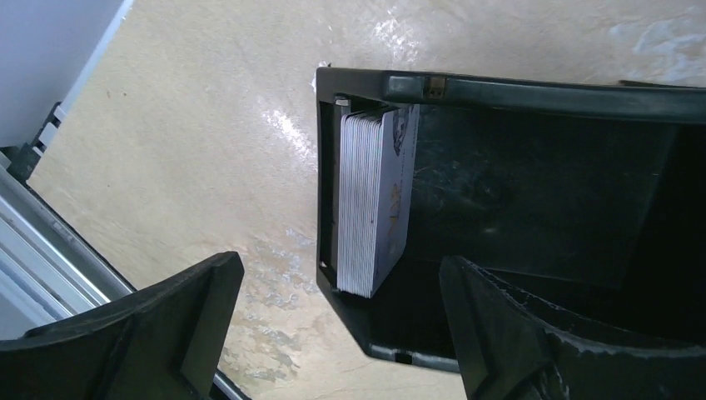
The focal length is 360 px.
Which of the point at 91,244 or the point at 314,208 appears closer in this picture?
the point at 314,208

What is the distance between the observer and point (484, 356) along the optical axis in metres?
0.100

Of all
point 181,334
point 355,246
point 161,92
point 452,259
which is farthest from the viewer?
point 161,92

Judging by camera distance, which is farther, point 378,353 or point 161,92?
point 161,92

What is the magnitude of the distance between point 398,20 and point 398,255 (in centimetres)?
12.4

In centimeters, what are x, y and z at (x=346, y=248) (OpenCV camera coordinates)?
(-0.6, 2.1, 16.8)

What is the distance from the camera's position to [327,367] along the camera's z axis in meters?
0.273

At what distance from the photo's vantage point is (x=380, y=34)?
0.184 meters

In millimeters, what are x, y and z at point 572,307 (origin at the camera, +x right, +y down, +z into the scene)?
(112, 55, 186)

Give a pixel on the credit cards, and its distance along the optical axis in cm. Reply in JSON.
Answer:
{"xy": [370, 200], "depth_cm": 15.7}

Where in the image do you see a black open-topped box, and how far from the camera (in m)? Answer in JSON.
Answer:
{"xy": [541, 96], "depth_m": 0.108}

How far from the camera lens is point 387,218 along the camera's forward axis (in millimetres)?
173

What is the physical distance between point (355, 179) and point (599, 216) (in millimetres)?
135

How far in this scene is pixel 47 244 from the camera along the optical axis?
0.949ft

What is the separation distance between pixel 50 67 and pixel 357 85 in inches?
9.63

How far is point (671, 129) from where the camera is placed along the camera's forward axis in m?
0.169

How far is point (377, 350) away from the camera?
153mm

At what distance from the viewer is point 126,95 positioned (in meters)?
0.229

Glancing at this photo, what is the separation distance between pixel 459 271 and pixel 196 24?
0.643 ft
